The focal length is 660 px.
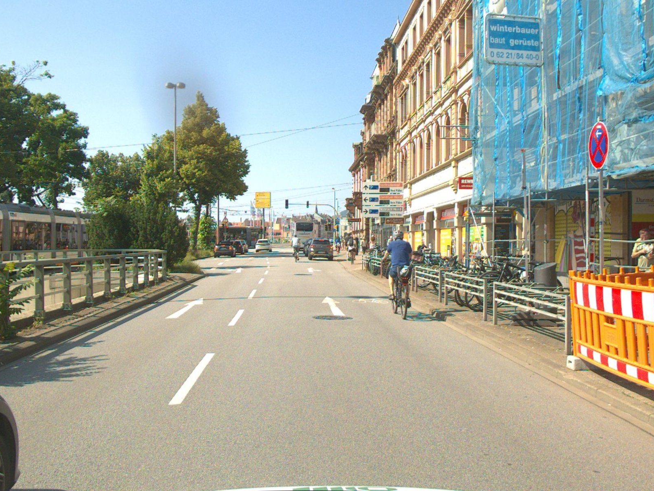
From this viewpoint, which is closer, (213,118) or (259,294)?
(259,294)

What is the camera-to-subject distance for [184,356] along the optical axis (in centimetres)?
932

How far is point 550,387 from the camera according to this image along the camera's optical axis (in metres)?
7.29

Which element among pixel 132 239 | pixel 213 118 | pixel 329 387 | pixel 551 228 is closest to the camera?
pixel 329 387

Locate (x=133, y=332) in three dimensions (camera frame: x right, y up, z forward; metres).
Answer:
(-3.49, -1.50, 11.83)

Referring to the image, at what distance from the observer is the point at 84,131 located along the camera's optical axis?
61332 mm

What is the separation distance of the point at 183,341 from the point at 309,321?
3.00m

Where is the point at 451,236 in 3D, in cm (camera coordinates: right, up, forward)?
(650, 47, 3478)

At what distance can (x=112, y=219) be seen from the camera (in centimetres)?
2994

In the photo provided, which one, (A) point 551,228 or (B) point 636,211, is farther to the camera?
(A) point 551,228

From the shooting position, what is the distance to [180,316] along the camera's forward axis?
47.1 ft

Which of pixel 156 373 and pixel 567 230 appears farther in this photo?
pixel 567 230

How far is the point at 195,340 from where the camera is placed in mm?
10755

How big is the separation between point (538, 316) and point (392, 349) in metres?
3.38

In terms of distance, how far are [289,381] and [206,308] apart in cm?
875

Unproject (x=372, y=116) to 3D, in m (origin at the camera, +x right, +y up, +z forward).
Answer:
(4.53, 12.28, 66.22)

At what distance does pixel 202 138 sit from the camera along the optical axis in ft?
185

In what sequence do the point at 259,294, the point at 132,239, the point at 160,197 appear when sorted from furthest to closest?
the point at 160,197 > the point at 132,239 > the point at 259,294

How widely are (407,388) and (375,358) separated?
185cm

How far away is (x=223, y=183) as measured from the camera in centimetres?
5634

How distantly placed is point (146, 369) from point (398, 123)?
42884 mm

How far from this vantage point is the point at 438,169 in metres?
36.5

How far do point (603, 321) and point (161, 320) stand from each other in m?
9.22
